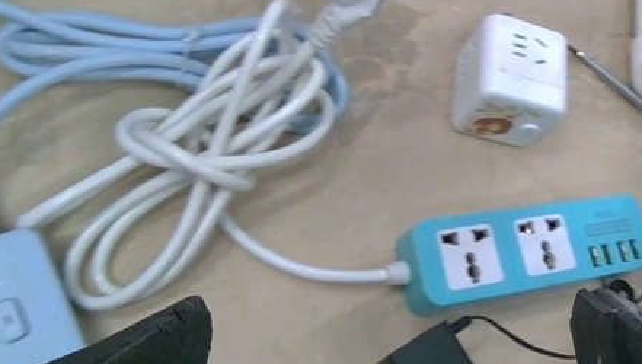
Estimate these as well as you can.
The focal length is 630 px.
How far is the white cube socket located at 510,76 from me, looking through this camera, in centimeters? 35.1
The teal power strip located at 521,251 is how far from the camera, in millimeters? 343
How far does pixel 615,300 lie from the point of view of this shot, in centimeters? 13.1
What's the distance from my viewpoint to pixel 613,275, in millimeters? 379
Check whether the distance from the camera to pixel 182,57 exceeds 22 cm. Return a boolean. True
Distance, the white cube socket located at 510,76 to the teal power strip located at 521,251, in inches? 4.0
